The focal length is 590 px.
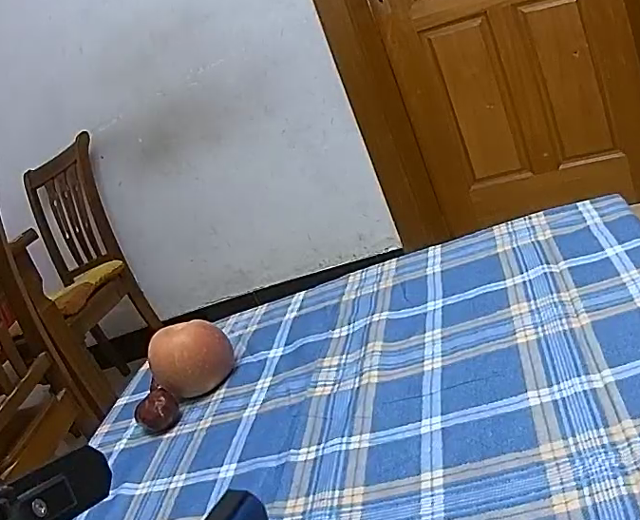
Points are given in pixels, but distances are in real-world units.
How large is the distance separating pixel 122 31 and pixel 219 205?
71.8cm

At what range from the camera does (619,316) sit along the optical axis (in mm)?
343

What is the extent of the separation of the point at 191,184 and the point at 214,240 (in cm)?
21.6

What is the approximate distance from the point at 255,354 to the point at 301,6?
4.543 feet

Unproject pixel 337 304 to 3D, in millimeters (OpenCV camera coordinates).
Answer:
(17, 42, 558)

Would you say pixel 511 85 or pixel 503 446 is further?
pixel 511 85

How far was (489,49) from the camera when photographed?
5.730ft

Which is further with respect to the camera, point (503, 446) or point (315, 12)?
point (315, 12)

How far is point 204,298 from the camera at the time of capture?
2.19 metres

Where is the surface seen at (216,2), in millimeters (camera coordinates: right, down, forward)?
(-370, -806, 1712)

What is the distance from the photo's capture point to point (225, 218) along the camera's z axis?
2.02 metres

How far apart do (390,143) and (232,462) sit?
1499 millimetres

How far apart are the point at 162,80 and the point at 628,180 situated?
1.60 meters

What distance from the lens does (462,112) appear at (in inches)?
73.32

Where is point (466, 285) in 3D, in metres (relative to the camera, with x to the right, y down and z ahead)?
(0.122, 0.021, 0.475)

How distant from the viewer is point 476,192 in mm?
1958

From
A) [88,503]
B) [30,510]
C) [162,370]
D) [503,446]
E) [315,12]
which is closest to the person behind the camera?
[30,510]

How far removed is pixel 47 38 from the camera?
1.92 meters

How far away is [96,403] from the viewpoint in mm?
1482

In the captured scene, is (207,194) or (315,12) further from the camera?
(207,194)

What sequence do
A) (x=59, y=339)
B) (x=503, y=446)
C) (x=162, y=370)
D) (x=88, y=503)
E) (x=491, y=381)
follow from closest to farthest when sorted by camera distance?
(x=88, y=503) < (x=503, y=446) < (x=491, y=381) < (x=162, y=370) < (x=59, y=339)

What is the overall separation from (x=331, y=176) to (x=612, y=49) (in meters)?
0.98

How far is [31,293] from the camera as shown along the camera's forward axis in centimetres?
141.4
